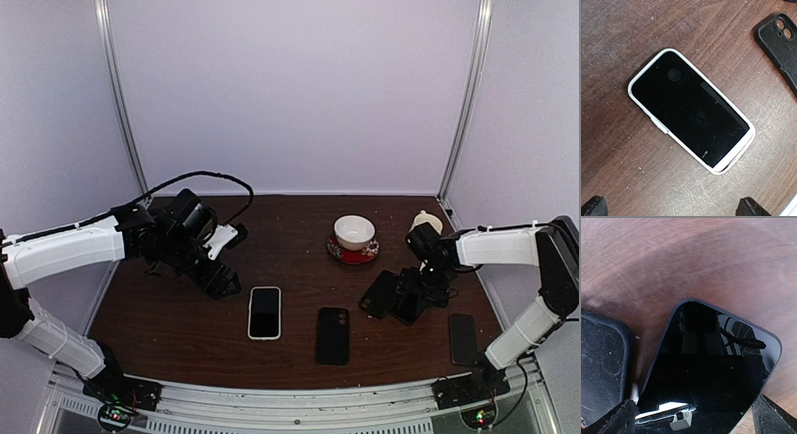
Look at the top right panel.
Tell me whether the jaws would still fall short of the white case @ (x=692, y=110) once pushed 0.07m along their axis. yes
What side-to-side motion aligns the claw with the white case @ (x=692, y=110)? right: 0.022m
